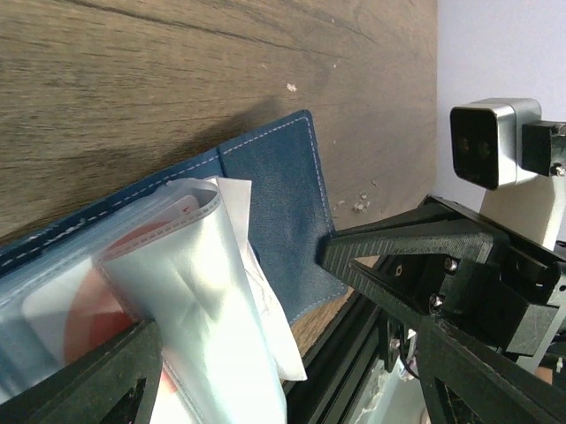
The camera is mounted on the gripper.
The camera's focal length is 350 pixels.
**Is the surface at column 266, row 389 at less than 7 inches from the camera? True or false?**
true

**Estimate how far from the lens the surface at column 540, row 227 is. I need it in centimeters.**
16.9 centimeters

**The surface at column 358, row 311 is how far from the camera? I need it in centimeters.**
30.9 centimeters

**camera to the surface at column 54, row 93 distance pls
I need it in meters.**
0.087 meters

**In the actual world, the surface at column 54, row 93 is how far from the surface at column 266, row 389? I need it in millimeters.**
108 millimeters

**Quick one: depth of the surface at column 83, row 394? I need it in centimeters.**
6.2 centimeters

